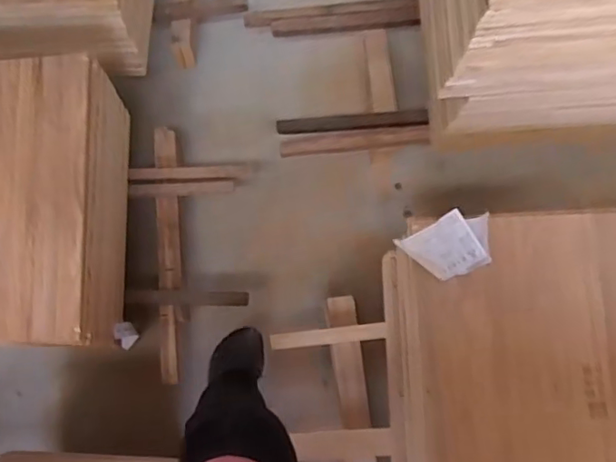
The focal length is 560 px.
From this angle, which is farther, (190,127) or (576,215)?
(190,127)

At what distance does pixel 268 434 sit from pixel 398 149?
78.2cm

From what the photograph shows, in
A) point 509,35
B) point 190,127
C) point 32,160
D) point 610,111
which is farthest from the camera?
point 190,127

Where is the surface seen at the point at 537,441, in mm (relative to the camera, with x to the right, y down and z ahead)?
(306, 293, 827)

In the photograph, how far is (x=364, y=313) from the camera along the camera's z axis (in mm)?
1269

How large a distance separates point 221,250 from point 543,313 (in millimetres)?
631

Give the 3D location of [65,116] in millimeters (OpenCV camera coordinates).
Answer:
(-403, -190, 892)

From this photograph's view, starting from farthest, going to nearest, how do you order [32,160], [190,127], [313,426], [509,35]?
[190,127]
[313,426]
[32,160]
[509,35]

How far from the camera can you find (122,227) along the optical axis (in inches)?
41.52

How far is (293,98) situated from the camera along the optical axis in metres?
1.276

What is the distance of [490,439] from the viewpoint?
0.819 m

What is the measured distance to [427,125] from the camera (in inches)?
46.50

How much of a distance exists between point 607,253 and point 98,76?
826 millimetres

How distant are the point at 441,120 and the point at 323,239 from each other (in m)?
0.342

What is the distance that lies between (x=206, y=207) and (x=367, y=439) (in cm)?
57.7

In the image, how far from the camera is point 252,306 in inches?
48.32

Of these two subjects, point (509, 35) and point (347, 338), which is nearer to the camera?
point (509, 35)

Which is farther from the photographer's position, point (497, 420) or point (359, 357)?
point (359, 357)

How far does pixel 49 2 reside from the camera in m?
0.947

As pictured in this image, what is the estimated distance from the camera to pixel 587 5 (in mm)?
764

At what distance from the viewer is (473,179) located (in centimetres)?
131.4

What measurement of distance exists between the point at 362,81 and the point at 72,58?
60.3cm

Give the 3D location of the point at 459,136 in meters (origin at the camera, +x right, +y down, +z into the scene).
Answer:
(0.251, -0.159, 1.078)
